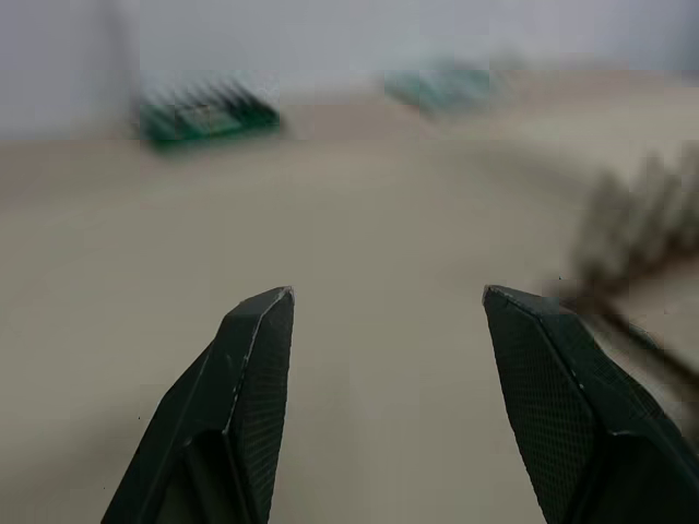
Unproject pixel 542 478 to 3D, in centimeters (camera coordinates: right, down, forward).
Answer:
(3.3, 3.7, 7.4)

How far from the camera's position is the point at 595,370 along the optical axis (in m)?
0.066

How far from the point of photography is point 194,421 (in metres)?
0.061

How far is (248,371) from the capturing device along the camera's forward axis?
69 mm

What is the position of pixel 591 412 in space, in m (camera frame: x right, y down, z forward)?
(0.034, 0.021, 0.060)

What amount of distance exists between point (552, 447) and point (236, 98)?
1.939ft

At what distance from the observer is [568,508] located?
0.215 feet

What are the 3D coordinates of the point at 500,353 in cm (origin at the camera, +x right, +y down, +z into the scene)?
(3.3, 2.0, 9.5)

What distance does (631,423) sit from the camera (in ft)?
0.193

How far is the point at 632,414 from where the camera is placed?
0.060 metres

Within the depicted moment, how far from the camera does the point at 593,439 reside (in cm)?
6.0

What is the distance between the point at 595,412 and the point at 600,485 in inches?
0.43

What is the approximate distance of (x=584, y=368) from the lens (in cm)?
6.6

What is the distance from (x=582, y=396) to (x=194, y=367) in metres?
0.060

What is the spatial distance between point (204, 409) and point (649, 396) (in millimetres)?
65

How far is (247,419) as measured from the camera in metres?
0.066
